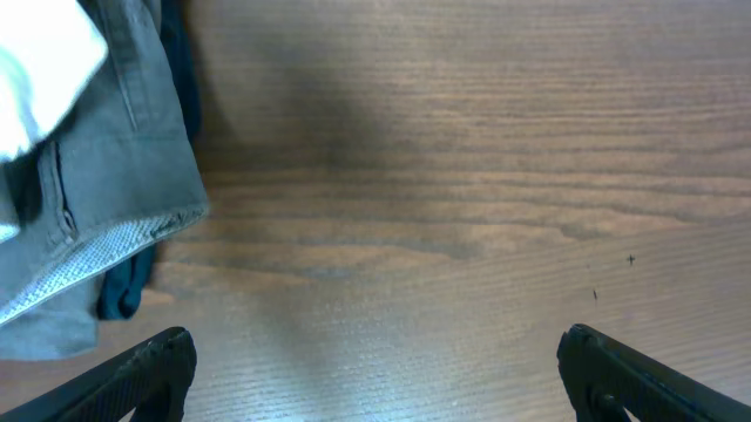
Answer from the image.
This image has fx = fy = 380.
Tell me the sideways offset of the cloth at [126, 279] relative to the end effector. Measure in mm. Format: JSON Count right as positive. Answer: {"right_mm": -115}
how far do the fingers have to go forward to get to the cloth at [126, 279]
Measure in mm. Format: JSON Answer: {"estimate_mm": 71}
